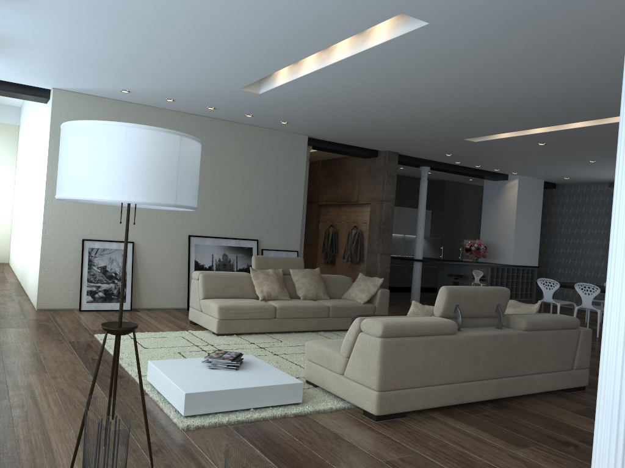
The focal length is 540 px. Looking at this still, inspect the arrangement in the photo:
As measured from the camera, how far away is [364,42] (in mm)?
4948

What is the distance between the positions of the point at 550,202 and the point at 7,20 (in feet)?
40.9

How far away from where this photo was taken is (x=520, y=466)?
3195mm

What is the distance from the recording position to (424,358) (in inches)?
157

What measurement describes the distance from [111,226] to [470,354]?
18.0 ft

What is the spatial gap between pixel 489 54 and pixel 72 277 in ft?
19.6

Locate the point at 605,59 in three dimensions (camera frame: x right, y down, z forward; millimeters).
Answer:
(2556, -1527, 4727)

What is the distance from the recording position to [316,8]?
4109 millimetres

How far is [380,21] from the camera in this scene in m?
4.27

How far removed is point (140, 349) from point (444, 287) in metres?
3.02

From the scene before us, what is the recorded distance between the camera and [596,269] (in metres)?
12.6

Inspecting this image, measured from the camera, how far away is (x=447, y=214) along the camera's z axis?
14351mm

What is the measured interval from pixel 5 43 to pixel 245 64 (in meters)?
2.45

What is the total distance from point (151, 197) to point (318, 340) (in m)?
2.45

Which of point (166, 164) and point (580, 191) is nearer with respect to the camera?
point (166, 164)

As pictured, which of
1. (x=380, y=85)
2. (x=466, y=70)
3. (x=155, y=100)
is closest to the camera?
(x=466, y=70)

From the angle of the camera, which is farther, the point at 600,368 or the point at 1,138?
the point at 1,138

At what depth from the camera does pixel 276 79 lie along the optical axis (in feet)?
21.1

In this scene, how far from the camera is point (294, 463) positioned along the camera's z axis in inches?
118

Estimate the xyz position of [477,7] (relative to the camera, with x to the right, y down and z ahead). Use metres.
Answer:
(1.18, -1.63, 3.88)

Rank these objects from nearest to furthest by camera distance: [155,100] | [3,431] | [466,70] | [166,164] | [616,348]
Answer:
[616,348]
[166,164]
[3,431]
[466,70]
[155,100]

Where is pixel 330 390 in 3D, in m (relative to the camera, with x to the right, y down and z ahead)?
(0.14, 1.23, 4.25)

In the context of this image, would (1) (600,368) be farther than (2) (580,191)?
No
